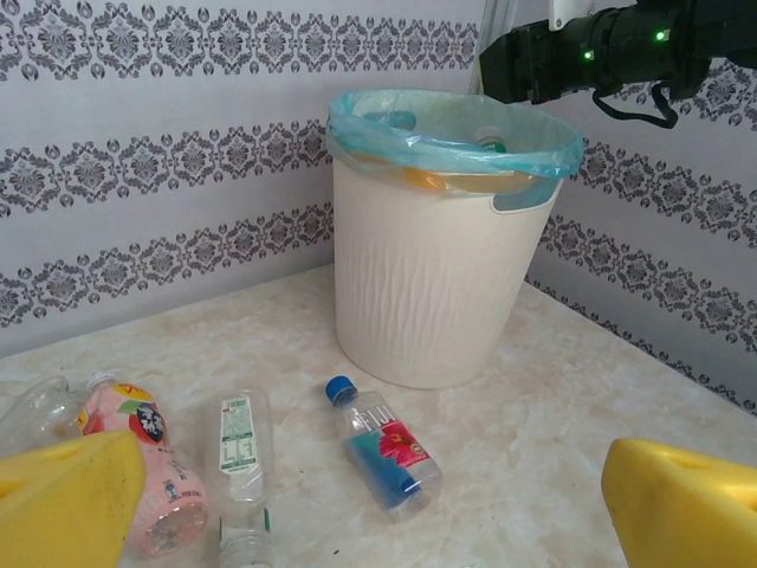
Q1. If the pink-labelled bottle at pixel (172, 511) were pushed sideways until it fit snugly against the blue-capped bottle at pixel (403, 478), which way would it travel in the photo, right or left?
1: right
2: left
A1. 1

Q2. With left and right reversed by mistake, which of the pink-labelled bottle at pixel (172, 511) or the blue-capped bottle at pixel (403, 478) would be picked as 'the one on the right'?
1: the blue-capped bottle
2: the pink-labelled bottle
A2. 2

